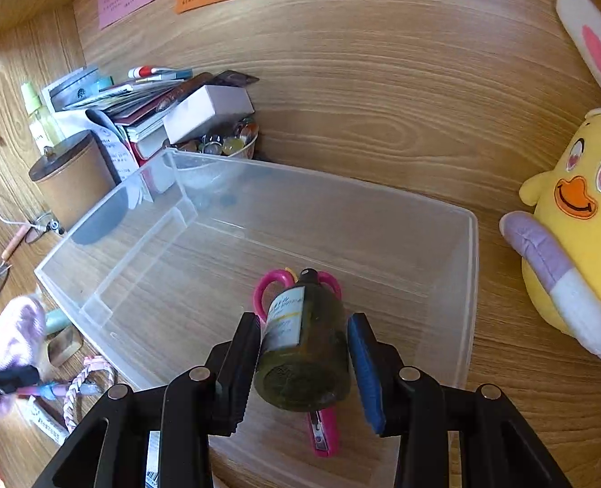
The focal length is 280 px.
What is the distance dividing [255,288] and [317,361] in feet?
0.369

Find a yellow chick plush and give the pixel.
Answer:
(600, 234)

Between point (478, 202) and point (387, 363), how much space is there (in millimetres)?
252

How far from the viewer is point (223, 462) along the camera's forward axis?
0.121 m

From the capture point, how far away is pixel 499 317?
169 mm

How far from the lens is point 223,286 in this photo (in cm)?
21.0

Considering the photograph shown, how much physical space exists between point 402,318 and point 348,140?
18.6cm

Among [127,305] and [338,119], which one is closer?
[127,305]

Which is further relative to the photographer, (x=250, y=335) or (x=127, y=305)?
(x=127, y=305)

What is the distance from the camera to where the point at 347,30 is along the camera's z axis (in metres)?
0.193

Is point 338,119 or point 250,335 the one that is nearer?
point 250,335

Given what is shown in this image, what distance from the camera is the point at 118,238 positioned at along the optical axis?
0.664 feet

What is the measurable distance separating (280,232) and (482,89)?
8.80 inches

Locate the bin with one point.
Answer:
(465,315)

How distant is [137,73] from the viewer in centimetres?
28.2

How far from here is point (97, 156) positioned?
0.235m

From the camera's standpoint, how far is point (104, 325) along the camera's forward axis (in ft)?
0.616

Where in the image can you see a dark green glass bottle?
[307, 351]

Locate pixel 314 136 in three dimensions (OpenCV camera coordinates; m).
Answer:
(0.015, -0.116, 0.285)

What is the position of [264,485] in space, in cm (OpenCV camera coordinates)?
(-2.0, 13.4, 11.1)
